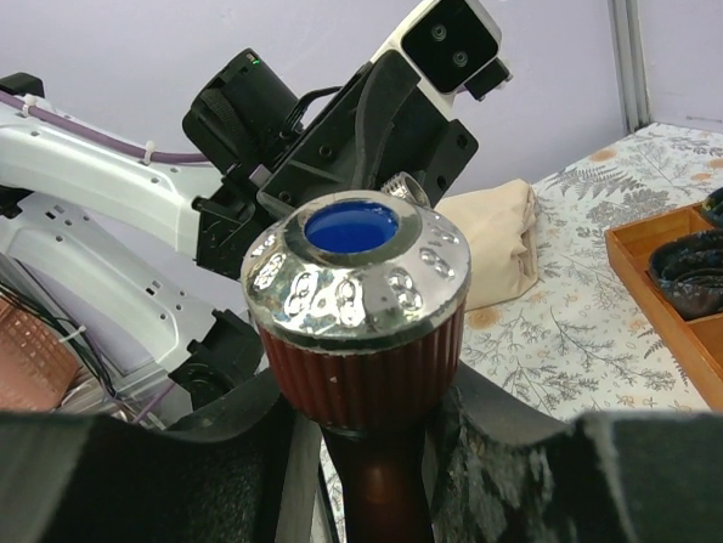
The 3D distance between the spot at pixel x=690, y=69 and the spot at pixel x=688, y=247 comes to 441 mm.
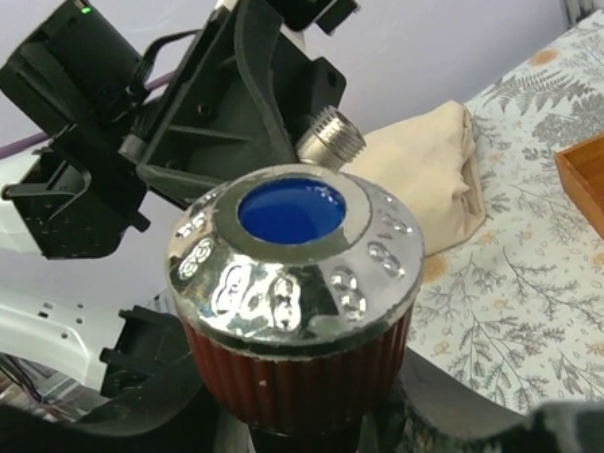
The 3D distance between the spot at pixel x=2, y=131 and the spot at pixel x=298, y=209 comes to 695 mm.
